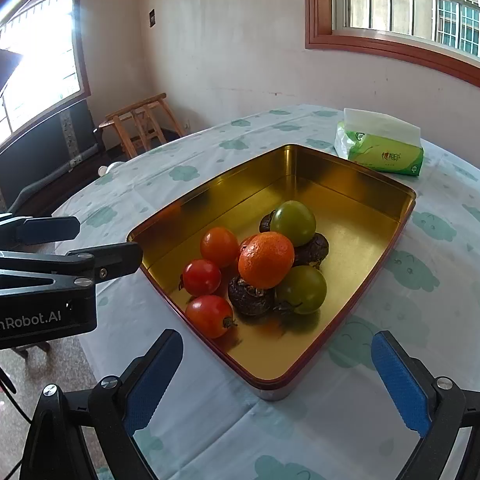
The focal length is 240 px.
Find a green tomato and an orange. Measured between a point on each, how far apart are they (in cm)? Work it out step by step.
Green tomato: at (293, 220), depth ≈ 18.0 cm
Orange: at (265, 262), depth ≈ 15.2 cm
Gap across the image ≈ 3.8 cm
Depth gap = 18.0 - 15.2 = 2.8 cm
Total distance = √(gap across the image² + depth gap²) = √(3.8² + 2.8²) = 4.7 cm
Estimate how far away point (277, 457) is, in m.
0.115
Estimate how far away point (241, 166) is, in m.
0.249
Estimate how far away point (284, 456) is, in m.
0.116
